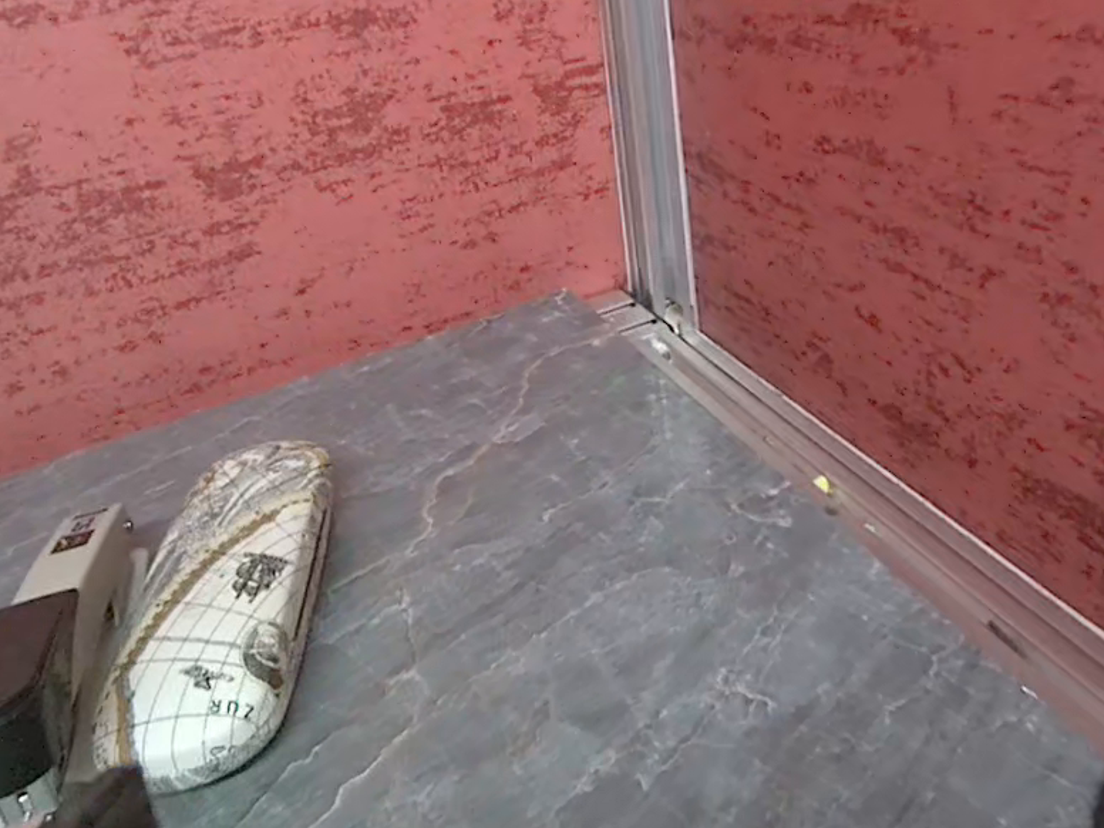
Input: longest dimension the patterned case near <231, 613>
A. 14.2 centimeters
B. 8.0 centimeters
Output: A
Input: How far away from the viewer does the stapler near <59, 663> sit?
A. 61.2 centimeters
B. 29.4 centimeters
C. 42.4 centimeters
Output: B
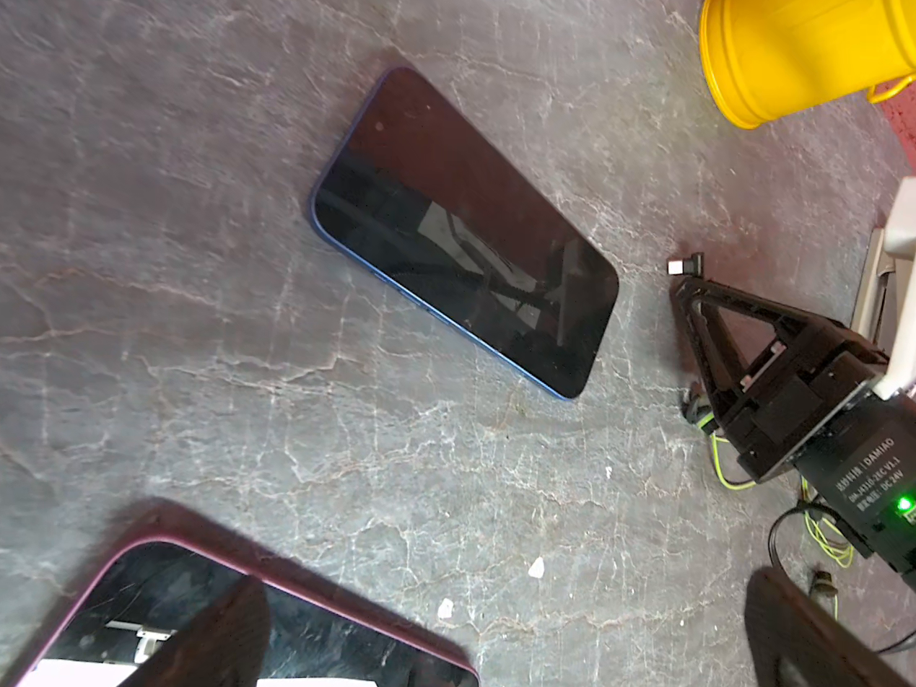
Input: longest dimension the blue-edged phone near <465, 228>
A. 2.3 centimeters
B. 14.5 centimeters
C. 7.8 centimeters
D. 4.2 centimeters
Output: B
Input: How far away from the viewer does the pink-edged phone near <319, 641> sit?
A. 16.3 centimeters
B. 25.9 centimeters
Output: A
